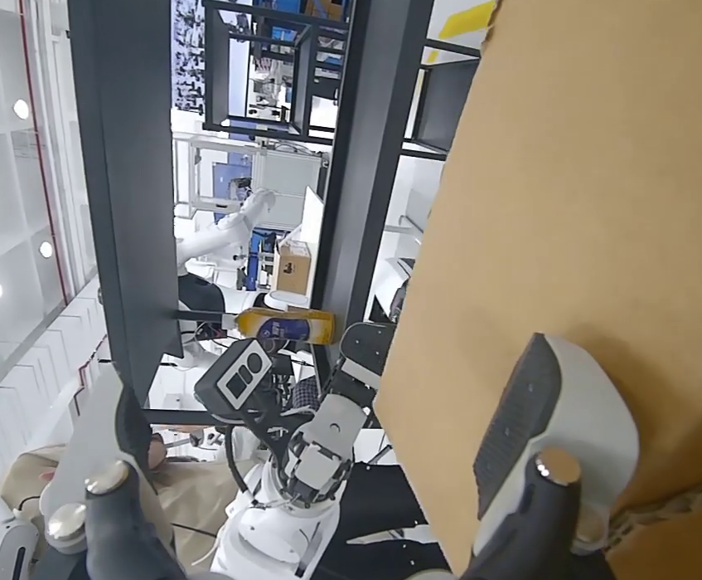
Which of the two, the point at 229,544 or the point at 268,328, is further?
the point at 268,328

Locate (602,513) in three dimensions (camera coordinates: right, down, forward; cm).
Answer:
(4.9, 4.4, 7.4)

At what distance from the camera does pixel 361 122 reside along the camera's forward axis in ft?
2.03

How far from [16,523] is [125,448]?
947mm

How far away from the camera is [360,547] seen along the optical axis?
30.70 inches

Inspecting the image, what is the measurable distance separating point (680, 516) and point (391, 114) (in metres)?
0.46

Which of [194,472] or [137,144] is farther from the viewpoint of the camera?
[194,472]

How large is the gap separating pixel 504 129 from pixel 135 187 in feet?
1.70

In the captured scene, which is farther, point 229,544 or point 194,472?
point 194,472

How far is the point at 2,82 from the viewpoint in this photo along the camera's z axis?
4.06m

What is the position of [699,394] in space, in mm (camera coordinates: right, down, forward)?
(70, 21, 78)

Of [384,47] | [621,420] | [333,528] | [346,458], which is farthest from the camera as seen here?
[384,47]

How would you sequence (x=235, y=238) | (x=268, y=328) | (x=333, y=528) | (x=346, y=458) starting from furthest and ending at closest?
(x=235, y=238) > (x=268, y=328) > (x=333, y=528) > (x=346, y=458)

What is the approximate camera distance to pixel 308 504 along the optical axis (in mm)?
337

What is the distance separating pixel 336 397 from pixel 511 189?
22.7cm

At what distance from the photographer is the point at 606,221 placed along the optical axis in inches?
3.97

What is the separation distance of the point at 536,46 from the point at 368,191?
40.6cm

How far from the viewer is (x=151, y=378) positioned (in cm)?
64.7

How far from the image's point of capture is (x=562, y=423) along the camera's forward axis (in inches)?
3.02

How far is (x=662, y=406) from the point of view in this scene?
0.08 meters

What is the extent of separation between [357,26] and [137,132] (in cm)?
37.8

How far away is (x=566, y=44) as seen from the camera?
0.12 metres

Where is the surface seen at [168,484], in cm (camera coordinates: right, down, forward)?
(-39.3, 42.2, 82.1)
